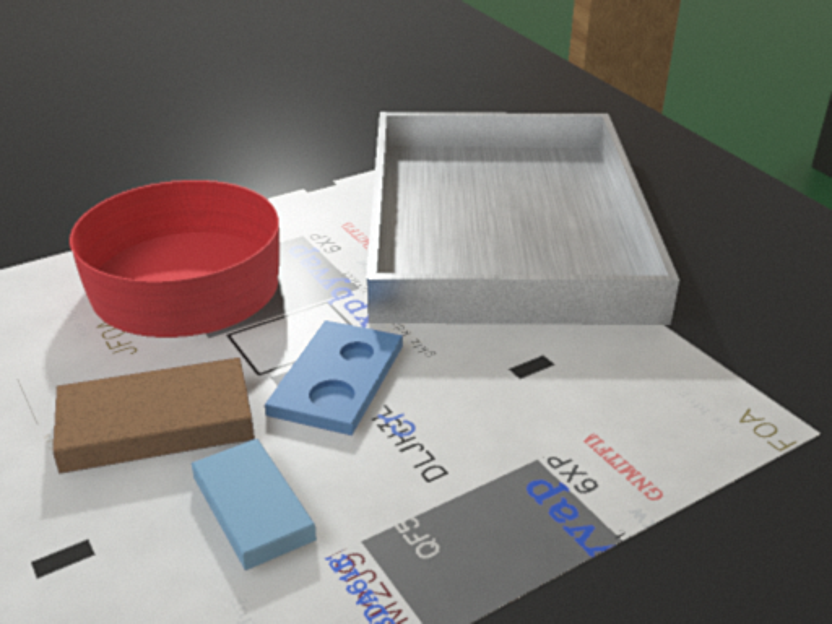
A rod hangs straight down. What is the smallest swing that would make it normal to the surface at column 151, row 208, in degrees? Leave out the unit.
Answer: 86
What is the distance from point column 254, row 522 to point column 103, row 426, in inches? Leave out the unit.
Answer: 4.1
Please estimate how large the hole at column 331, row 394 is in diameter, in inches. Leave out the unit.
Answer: 1.0
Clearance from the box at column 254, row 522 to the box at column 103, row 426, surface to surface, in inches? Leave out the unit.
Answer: 0.4
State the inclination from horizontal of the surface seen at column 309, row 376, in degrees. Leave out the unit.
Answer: 1
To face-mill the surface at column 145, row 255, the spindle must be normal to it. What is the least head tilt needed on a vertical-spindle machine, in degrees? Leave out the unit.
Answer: 0
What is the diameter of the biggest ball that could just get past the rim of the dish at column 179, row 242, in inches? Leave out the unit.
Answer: 5.0
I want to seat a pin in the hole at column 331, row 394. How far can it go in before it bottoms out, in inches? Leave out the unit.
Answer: 0.2
